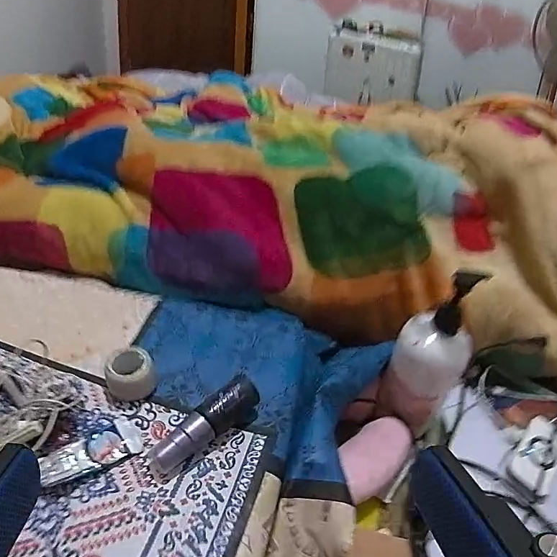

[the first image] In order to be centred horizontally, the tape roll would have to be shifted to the right.
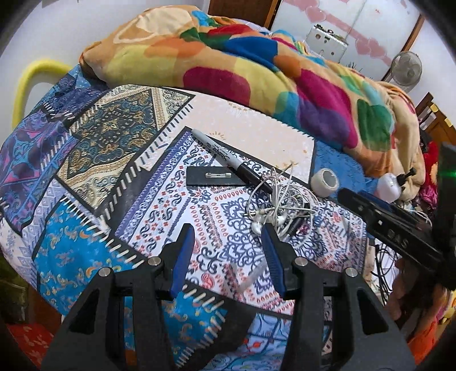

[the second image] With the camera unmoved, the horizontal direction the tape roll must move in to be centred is left.
